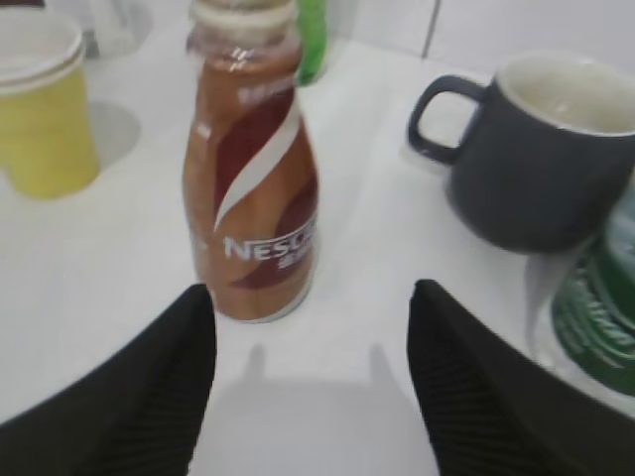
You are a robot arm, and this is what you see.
Q1. Has pixel (126,441) got more than 4cm of space between it and the camera? True or false?
A1. True.

Q2. What's the camera's distance to pixel (317,412) in centimetres? No need to be exact. Tell me briefly.
A2. It's about 18cm away.

Q3. dist pixel (322,307) to pixel (126,441) in centimetres? No need to be exact. Tell me briefly.
A3. I'd say 13cm.

Q4. how far away is pixel (190,262) from the camera in this shot
(in centimetres) No need to be exact. Tell me briefly.
A4. Its depth is about 23cm.

Q5. Depth of pixel (378,113) from the viewer in centimetres? No need to be exact. Tell me briefly.
A5. I'd say 32cm.

